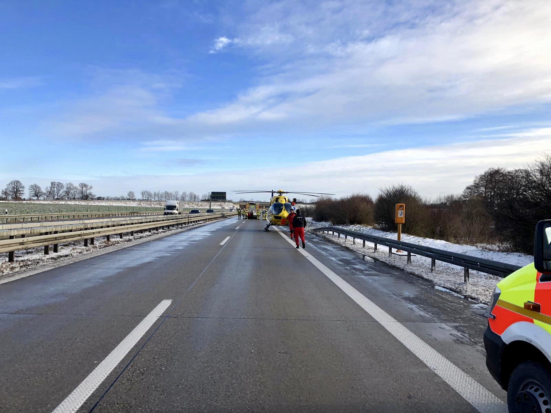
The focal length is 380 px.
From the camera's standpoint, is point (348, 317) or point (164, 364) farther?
point (348, 317)

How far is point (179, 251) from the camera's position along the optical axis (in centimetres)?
1471

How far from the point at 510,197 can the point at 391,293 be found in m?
10.1

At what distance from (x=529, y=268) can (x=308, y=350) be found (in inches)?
102

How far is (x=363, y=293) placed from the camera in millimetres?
7879

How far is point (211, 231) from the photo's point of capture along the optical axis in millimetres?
27375

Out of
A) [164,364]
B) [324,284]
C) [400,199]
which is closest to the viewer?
[164,364]

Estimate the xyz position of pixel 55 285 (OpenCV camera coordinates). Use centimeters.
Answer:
(-460, 166, 795)

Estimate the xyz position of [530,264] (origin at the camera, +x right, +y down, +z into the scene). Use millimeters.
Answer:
(1889, 427, 2816)

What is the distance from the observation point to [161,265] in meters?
11.0

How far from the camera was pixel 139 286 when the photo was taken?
8023 millimetres

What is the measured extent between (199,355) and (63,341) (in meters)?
1.78

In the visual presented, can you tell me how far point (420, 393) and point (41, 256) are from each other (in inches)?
507

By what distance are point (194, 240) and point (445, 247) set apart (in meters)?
12.4

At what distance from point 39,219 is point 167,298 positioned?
37.2 m

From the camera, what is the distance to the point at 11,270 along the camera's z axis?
972 centimetres

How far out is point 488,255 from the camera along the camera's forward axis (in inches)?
588

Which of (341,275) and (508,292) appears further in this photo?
(341,275)

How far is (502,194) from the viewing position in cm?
1543

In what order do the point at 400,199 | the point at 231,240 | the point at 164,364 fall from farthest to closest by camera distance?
the point at 400,199 → the point at 231,240 → the point at 164,364

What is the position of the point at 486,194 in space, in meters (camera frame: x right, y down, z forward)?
(10.88, -0.59, 19.58)

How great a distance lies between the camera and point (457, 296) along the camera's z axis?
310 inches

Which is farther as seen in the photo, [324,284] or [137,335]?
[324,284]
